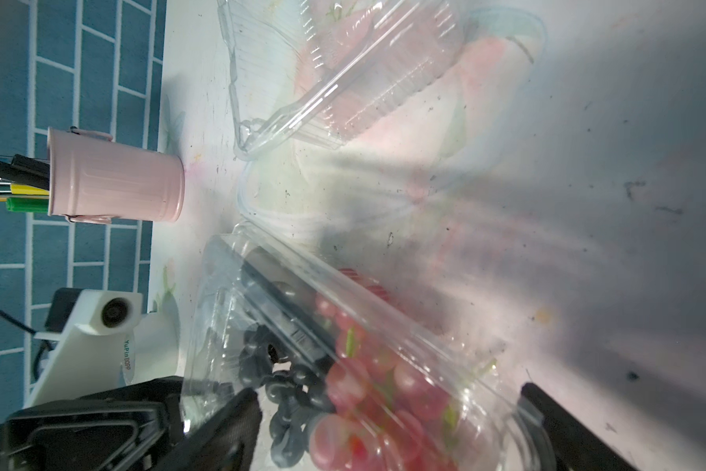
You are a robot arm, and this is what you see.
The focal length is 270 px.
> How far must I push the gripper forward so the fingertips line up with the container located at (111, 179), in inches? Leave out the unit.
9.6
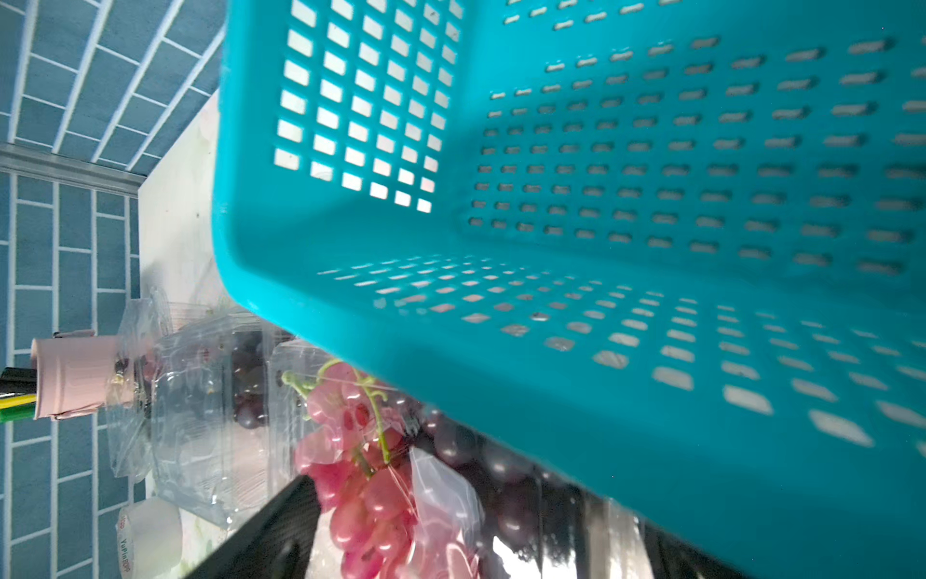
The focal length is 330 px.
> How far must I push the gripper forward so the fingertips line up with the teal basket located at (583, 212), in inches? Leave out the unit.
3.6
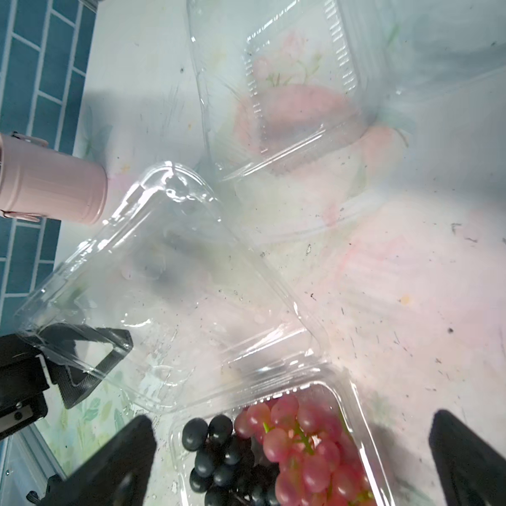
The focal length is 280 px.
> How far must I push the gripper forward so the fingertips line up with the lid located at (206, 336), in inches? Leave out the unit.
6.6
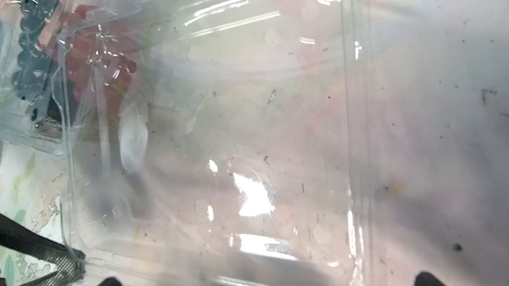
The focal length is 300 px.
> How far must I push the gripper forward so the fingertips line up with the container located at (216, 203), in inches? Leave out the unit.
3.5
